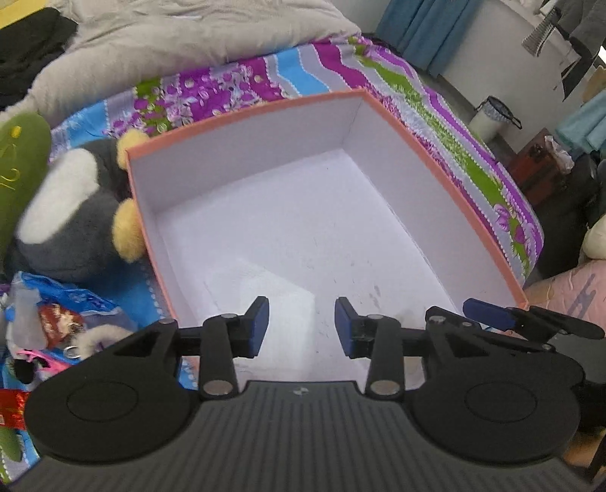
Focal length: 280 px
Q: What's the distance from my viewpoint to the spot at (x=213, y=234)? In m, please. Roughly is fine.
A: I'd estimate 0.33 m.
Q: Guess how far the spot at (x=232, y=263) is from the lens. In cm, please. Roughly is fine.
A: Roughly 32 cm.
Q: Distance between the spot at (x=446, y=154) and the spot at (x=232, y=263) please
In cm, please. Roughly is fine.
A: Best guess: 45 cm.
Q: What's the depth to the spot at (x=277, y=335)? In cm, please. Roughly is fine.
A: Somewhere near 29 cm.
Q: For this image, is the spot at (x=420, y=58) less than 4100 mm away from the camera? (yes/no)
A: yes
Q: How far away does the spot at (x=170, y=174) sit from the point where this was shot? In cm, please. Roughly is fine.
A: It's 28 cm away.
